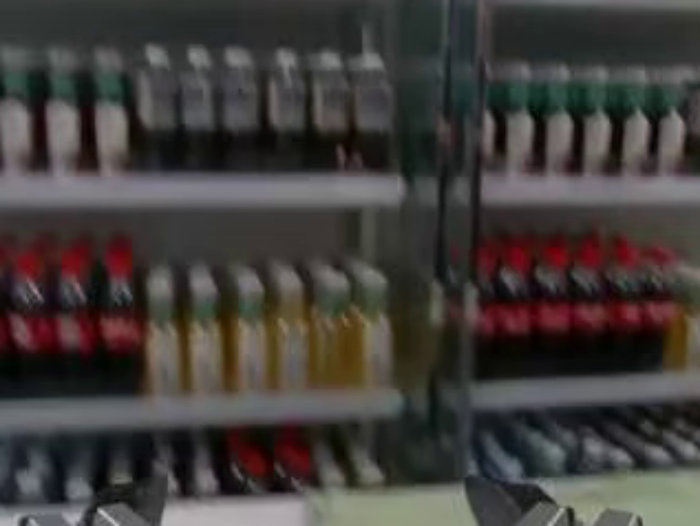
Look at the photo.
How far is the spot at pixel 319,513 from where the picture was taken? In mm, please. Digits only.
504
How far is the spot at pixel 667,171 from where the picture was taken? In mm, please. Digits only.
1011
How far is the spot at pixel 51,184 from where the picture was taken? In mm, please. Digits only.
762
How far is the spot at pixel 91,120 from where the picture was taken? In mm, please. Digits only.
799
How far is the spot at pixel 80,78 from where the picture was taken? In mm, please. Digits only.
805
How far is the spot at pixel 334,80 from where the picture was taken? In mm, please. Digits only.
912
